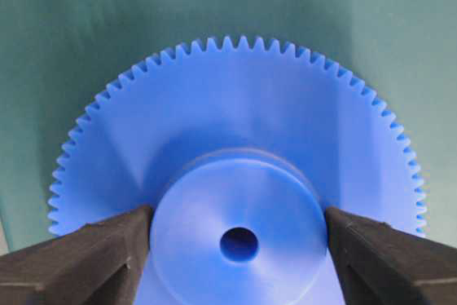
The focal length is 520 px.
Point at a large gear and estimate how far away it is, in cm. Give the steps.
Pixel: (239, 107)
Edges: (50, 205), (423, 200)
Size in pixels = sqrt((423 - 50)**2 + (205 - 200)**2) = 373 px
Actual size ~ 12.3 cm
Distance from the camera = focal length * actual size / size in pixels = 520 * 12.3 / 373 = 17.1 cm
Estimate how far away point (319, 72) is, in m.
0.158
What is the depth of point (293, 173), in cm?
15.9
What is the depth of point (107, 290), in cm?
14.0
